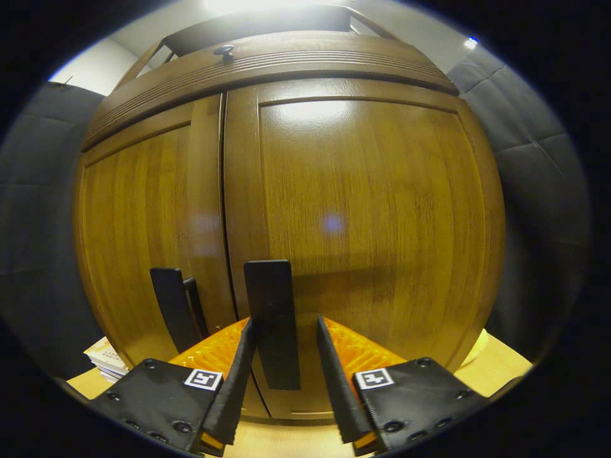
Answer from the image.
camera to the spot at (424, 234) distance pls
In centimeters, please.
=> about 15.2 centimeters
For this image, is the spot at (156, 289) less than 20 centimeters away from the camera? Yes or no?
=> yes
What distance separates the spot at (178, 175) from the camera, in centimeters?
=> about 15.5 centimeters
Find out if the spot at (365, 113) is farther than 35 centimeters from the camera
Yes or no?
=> no
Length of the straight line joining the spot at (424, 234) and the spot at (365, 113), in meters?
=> about 0.127 meters
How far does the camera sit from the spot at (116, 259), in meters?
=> about 0.160 meters
